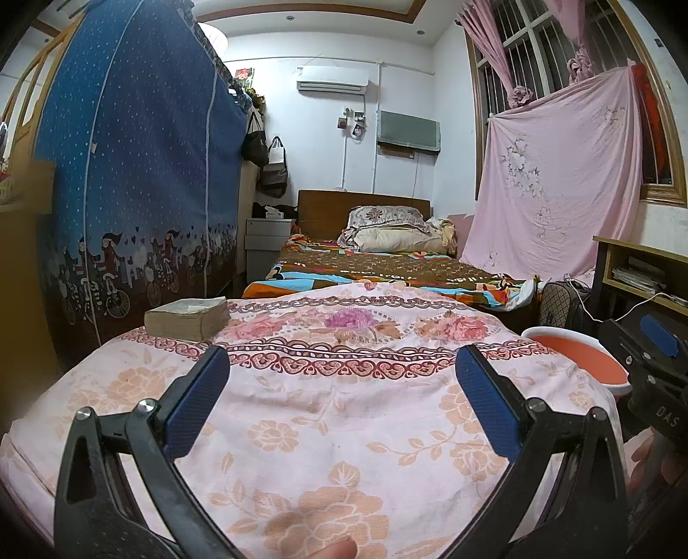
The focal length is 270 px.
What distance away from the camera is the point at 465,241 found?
209.4cm

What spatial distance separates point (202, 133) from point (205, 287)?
2.649ft

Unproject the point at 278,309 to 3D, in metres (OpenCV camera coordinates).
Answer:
(-0.094, 0.055, 0.403)

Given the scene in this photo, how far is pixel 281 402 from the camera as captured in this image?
0.191 m

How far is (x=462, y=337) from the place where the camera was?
1.070ft

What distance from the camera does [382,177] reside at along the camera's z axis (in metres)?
2.712

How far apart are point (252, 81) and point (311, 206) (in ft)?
5.685

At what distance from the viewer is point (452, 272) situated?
57.57 inches

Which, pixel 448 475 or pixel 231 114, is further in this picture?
pixel 231 114

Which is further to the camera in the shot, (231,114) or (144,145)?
(231,114)

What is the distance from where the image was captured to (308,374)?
0.233 m

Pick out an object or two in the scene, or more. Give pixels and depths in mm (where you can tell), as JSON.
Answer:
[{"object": "worn block", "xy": [187, 316], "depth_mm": 282}, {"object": "floral cloth", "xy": [344, 409], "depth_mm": 187}, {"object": "basin", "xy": [572, 357]}]

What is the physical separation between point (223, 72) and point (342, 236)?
1.735 metres

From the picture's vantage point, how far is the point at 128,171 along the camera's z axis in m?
0.589

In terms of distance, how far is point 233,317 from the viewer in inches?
15.50

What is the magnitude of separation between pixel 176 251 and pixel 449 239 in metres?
2.142

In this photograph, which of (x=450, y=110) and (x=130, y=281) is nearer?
(x=130, y=281)

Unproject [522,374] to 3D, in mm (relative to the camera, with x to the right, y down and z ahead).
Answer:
(184, 101, 205)
